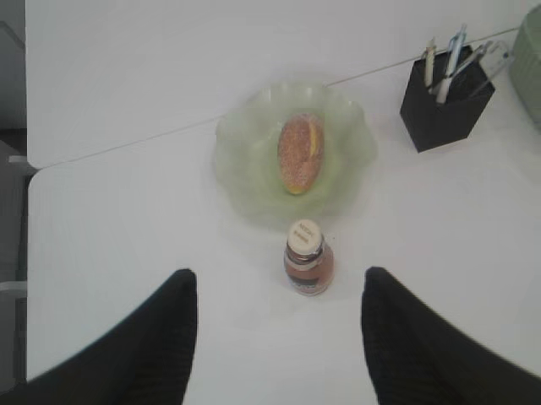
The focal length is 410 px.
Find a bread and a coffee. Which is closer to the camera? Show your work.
Bread: pixel (300, 153), depth ≈ 53.9 cm
Coffee: pixel (308, 261), depth ≈ 41.3 cm
Comparison: 41.3 < 53.9
Answer: coffee
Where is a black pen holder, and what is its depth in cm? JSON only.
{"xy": [444, 110], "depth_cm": 49.2}
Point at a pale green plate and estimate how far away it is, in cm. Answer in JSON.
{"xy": [241, 151], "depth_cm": 59.5}
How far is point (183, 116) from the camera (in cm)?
66.0
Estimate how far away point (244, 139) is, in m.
0.600
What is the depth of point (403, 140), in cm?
59.3
